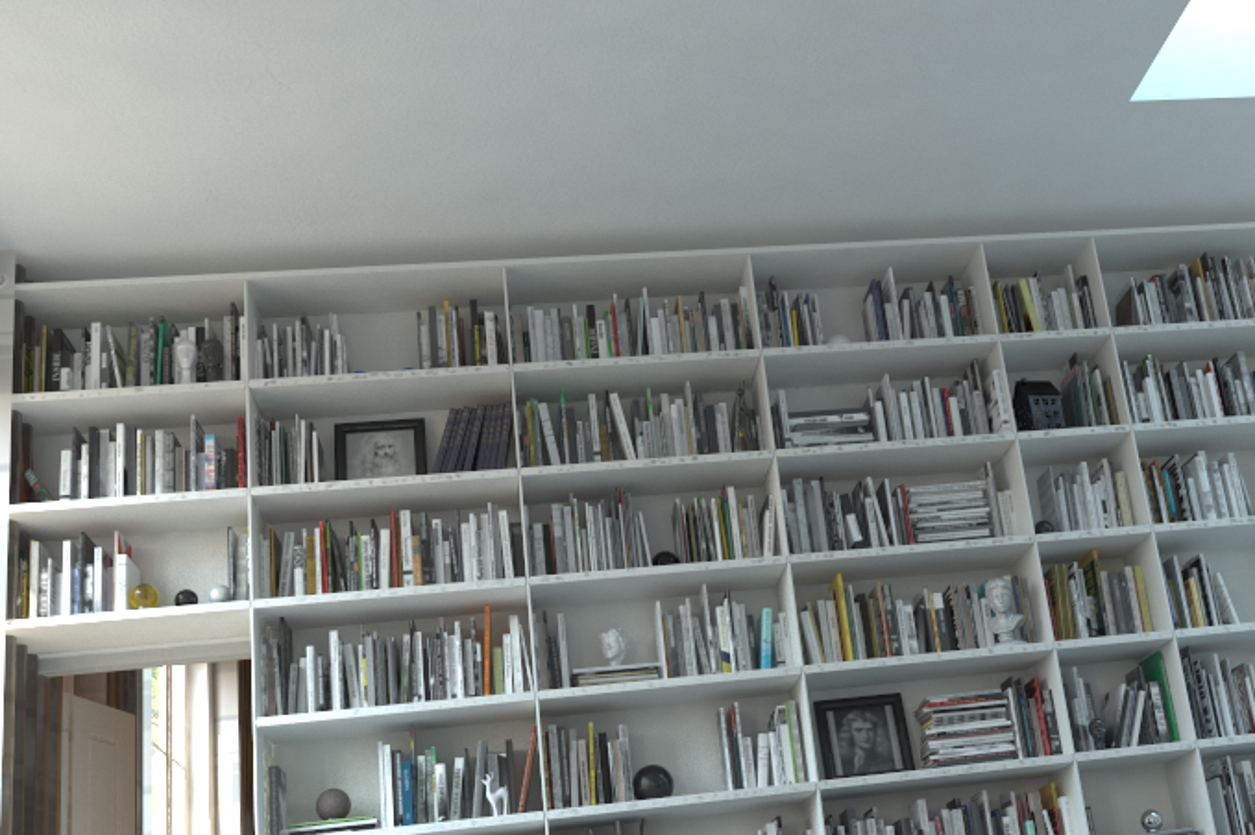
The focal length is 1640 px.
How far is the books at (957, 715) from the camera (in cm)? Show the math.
Edge pixels: (919, 720), (1006, 711)
True size ≈ 29.1 cm
Apparent size = √((1006 - 919)² + (720 - 711)²) = 87 px
Distance from the camera = focal length × true size / apparent size = 1640 × 29.1 / 87 = 548.6 cm
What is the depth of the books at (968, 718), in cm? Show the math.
Edge pixels: (920, 722), (1006, 714)
True size ≈ 28.8 cm
Apparent size = √((1006 - 920)² + (722 - 714)²) = 86 px
Distance from the camera = focal length × true size / apparent size = 1640 × 28.8 / 86 = 549.2 cm
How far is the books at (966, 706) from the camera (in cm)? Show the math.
Edge pixels: (914, 711), (1007, 700)
True size ≈ 31.3 cm
Apparent size = √((1007 - 914)² + (711 - 700)²) = 94 px
Distance from the camera = focal length × true size / apparent size = 1640 × 31.3 / 94 = 546.1 cm
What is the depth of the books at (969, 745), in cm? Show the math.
Edge pixels: (922, 745), (1016, 745)
True size ≈ 31.4 cm
Apparent size = 1016 - 922 = 94 px
Distance from the camera = focal length × true size / apparent size = 1640 × 31.4 / 94 = 547.8 cm
